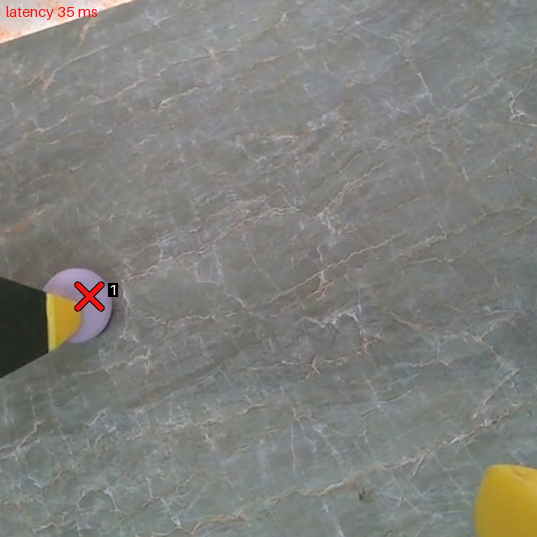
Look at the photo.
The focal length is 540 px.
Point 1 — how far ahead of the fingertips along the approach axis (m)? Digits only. 0.259
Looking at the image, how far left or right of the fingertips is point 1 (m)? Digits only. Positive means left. 0.079
